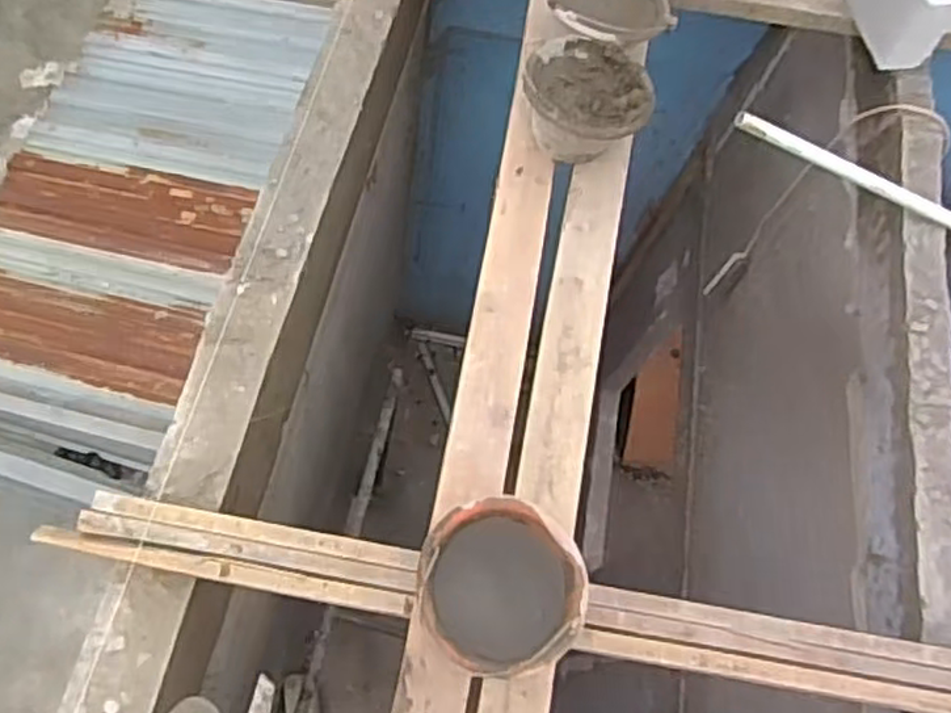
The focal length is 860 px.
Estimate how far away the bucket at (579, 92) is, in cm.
169.7
